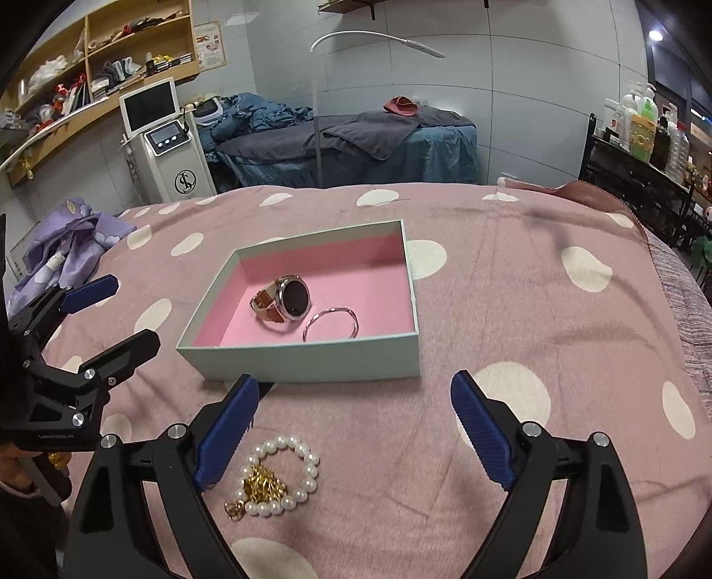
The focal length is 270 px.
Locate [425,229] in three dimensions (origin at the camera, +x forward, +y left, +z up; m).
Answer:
(0.325, -0.087, 0.088)

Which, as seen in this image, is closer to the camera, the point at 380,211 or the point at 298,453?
the point at 298,453

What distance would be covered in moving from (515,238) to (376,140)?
2.131ft

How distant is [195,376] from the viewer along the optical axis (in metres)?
0.225

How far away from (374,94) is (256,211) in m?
1.410

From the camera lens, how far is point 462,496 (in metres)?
0.118

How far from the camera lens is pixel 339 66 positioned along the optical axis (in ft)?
4.317

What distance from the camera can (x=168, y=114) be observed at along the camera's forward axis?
1.022 m

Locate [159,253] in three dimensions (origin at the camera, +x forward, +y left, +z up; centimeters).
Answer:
(42.4, 37.8, 9.0)

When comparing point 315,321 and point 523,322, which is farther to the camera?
point 315,321

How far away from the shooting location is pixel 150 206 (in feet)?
2.273

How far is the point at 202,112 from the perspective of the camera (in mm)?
1574

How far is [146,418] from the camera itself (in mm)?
185

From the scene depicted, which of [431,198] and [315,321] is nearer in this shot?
[315,321]

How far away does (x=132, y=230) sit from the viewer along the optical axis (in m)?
0.507

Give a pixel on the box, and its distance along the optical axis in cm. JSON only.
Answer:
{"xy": [312, 360], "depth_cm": 18.1}

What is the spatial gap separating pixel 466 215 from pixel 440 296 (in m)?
0.149

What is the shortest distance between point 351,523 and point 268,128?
1.944 metres
